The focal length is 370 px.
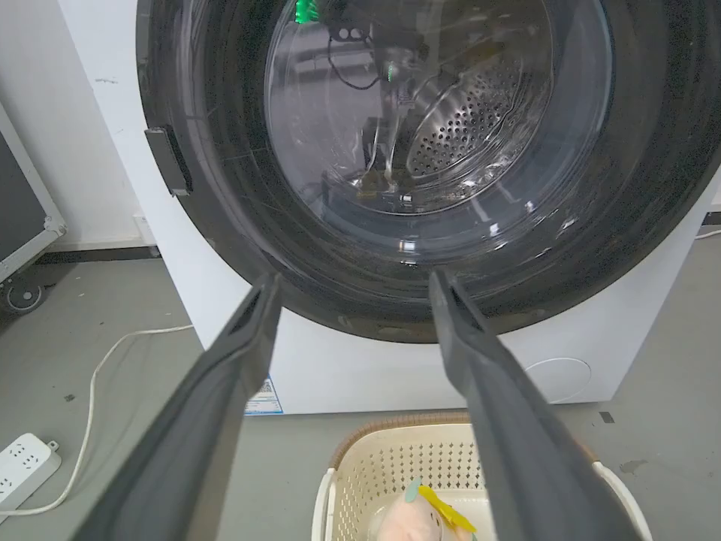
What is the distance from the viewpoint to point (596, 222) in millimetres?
338

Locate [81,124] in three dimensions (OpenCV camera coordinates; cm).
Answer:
(-68.4, -35.8, 87.3)

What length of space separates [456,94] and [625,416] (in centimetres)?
57.2

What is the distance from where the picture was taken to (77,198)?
994mm

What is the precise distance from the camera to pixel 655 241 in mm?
332

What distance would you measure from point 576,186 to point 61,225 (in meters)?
1.20

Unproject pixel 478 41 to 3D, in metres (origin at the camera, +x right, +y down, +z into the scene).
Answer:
(0.105, -0.204, 0.315)

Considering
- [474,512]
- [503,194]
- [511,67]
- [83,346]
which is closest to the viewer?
[511,67]

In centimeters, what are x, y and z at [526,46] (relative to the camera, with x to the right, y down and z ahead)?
(15.0, -20.3, 32.0)

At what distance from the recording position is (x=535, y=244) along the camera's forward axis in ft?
1.22

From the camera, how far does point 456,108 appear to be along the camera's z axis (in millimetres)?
357

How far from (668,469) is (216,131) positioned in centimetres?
72.5

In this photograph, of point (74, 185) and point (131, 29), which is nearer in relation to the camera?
point (131, 29)

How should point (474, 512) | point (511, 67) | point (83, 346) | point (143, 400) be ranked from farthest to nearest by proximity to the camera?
point (83, 346) → point (143, 400) → point (474, 512) → point (511, 67)

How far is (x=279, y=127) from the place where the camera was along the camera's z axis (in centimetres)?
34.8

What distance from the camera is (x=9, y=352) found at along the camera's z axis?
0.84 m

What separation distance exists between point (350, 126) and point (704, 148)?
12.08 inches

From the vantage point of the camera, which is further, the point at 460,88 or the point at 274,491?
the point at 274,491

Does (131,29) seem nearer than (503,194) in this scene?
Yes

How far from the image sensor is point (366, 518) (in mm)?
448

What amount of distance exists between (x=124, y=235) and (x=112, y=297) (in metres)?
0.20

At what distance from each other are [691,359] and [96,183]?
4.618 feet

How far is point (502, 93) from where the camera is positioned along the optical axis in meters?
0.35
